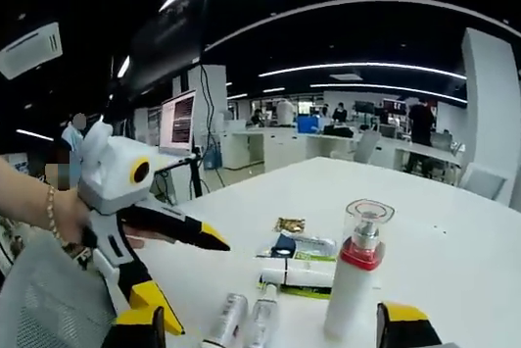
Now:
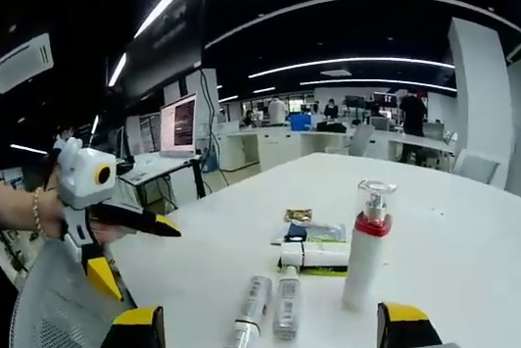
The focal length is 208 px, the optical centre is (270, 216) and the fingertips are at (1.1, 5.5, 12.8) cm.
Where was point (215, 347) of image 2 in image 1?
out of view
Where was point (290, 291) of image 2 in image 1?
[265, 315]
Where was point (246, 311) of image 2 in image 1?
[215, 331]
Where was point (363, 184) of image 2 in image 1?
[353, 208]
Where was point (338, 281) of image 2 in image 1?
[321, 305]
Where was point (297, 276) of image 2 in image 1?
[276, 297]
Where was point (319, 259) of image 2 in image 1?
[303, 279]
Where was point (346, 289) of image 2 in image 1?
[327, 317]
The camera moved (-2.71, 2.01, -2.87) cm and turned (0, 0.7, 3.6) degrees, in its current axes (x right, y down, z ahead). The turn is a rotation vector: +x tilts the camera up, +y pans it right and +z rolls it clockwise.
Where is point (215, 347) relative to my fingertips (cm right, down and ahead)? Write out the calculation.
Same point in image 1: out of view, so can't triangulate
Estimated depth ≈ 21.5 cm
Right of the camera ≈ -6.8 cm
Down from the camera ≈ 16.4 cm
Offset = (right, down, depth) - fingertips = (-6.8, 16.4, 21.5) - (1.1, 5.5, 12.8) = (-7.9, 10.9, 8.7) cm
Would closing now pinch that exact spot? no
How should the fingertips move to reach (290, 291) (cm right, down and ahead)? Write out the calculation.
Same point in image 1: (265, 315)
Lens distortion: too large to triangulate
Estimated depth ≈ 25.9 cm
Right of the camera ≈ 2.6 cm
Down from the camera ≈ 10.0 cm
Offset = (right, down, depth) - fingertips = (2.6, 10.0, 25.9) - (1.1, 5.5, 12.8) = (1.5, 4.5, 13.1) cm
Would closing now pinch that exact spot? no
